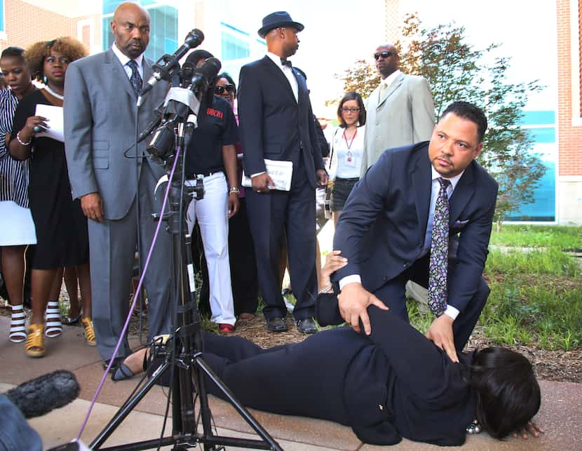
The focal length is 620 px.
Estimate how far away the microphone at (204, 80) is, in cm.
245.3
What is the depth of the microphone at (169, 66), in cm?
249.0
